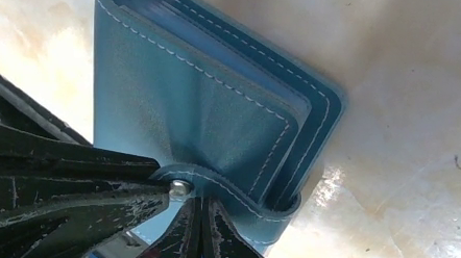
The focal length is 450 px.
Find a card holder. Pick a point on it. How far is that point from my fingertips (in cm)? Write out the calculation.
Where the fingertips would meet: at (203, 205), depth ~ 14.9 cm
Card holder: at (213, 104), depth ~ 12.4 cm
Ahead = object depth - fingertip depth = 12.4 - 14.9 = -2.5 cm
Right of the fingertips ~ 0.3 cm
Down from the fingertips ~ -3.1 cm
Distance = sqrt(ahead**2 + right**2 + down**2) = sqrt((-2.5)**2 + 0.3**2 + (-3.1)**2) = 4.0 cm
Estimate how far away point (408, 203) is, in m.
0.12
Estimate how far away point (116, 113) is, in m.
0.15
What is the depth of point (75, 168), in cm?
11.9
